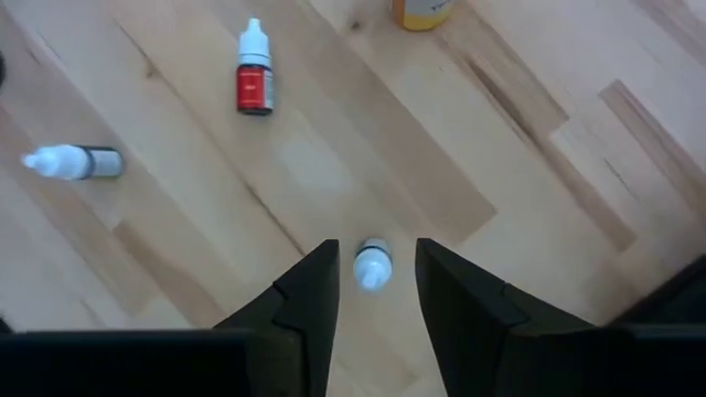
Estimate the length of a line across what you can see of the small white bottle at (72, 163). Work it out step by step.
True size: about 1.7 cm
Edge pixels: (72, 146), (72, 179)
Size in the image = 179 - 146 = 33 px
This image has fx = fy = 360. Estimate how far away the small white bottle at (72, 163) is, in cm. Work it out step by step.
Distance = focal length * true size / size in the image = 360 * 1.7 / 33 = 18.5 cm
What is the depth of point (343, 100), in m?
0.195
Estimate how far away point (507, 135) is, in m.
0.186
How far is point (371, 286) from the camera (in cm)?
15.9
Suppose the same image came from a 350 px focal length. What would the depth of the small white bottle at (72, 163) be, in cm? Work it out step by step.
Distance = focal length * true size / size in the image = 350 * 1.7 / 33 = 18.0 cm
